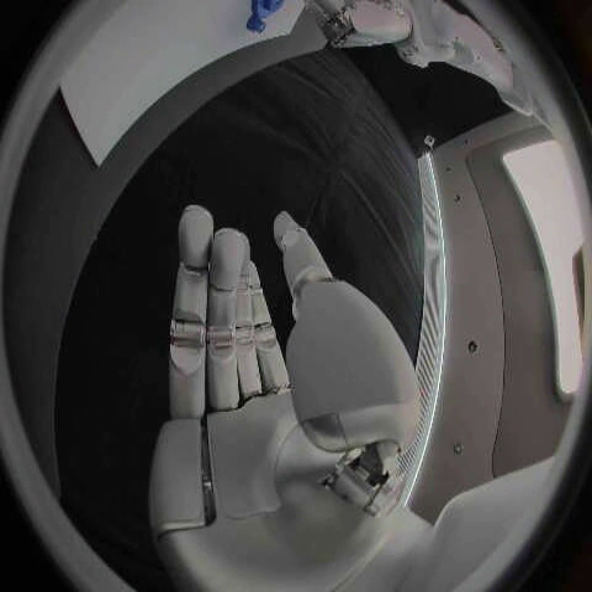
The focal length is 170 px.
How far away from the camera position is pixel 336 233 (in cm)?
82.0

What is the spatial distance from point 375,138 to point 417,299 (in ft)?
4.313

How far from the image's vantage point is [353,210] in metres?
0.909

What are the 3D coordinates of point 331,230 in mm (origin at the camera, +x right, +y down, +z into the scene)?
(205, -265, 803)

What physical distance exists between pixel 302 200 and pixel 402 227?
43.61 inches

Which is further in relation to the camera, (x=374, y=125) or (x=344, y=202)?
(x=374, y=125)

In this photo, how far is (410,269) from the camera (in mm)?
1259

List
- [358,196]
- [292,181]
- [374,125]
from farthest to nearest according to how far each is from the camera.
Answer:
[374,125] → [358,196] → [292,181]

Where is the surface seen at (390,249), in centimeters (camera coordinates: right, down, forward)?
(74.4, -27.2, 109.3)

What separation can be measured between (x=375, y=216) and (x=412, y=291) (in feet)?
2.258

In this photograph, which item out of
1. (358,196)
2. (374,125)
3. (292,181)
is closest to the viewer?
(292,181)

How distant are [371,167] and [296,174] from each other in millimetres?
813

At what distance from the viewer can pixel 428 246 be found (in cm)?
155.4

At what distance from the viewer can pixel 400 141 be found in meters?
1.656

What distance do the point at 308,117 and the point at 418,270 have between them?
148.6 cm

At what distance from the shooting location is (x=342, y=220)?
0.851 metres

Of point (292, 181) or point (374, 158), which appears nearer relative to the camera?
point (292, 181)

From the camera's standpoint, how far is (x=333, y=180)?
845 millimetres

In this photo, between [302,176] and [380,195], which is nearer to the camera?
[302,176]

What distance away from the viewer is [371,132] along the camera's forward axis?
1.200 m

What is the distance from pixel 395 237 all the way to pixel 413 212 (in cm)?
73.9

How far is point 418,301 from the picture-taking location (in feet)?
4.350

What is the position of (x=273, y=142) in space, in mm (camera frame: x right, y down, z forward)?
(-85, -587, 665)
